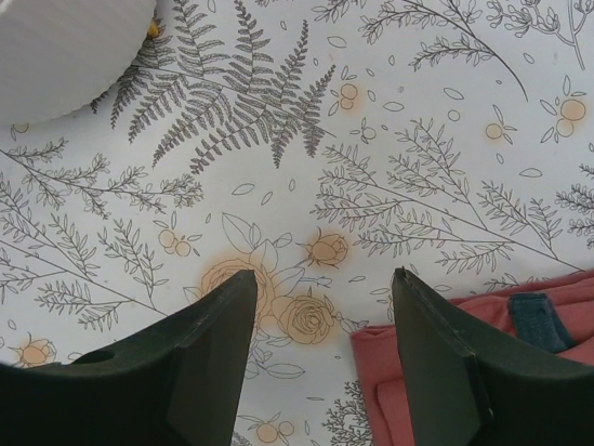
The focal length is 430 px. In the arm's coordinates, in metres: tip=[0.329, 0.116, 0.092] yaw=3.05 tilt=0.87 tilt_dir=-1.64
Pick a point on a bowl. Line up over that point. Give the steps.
Bowl: at (68, 29)
Where the gripper would land: (329, 260)
Error right in the image ≈ -0.096 m
Error up in the image ≈ 0.092 m
Image right, in the arm's axes = (cos(yaw), sin(yaw)) = (cos(3.05), sin(3.05)) = (-0.996, 0.091)
Image up, in the arm's axes = (-sin(yaw), cos(yaw)) = (-0.091, -0.996)
Move = error right × image right + error up × image up = -0.096 × (-0.996, 0.091) + 0.092 × (-0.091, -0.996) = (0.087, -0.100) m
New position = tip + move = (0.329, 0.116) + (0.087, -0.100) = (0.416, 0.016) m
Distance to move = √(0.087² + (-0.100)²) = 0.133 m
Lined up to begin with (within 0.02 m)? 0.133 ≥ 0.02, so no
